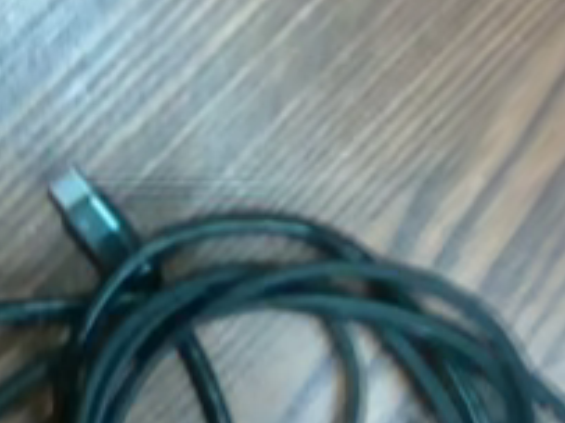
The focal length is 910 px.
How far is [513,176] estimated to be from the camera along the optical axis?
0.228 m

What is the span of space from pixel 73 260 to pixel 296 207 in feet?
0.173

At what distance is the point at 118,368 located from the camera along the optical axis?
19.0 cm

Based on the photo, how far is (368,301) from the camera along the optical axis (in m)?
0.210

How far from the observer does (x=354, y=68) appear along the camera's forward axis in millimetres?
217

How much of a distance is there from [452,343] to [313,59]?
71 millimetres

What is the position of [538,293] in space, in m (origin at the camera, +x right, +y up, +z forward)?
(0.058, -0.019, 0.230)

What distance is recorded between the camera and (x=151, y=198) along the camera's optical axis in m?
0.206

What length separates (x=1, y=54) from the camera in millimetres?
197

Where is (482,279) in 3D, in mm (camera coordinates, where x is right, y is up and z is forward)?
(45, -16, 226)

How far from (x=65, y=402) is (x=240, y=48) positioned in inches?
3.52

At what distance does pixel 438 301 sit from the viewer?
0.733 feet

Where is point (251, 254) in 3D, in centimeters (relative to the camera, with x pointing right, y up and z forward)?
(-0.8, -1.0, 21.2)

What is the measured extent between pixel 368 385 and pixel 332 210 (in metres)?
0.042

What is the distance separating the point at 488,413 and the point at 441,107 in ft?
0.232

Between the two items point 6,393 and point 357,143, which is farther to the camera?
point 357,143

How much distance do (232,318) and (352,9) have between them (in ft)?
0.252

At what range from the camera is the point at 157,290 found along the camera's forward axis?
0.197 metres

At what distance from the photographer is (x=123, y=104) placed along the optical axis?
20.4cm

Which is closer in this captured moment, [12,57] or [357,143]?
[12,57]
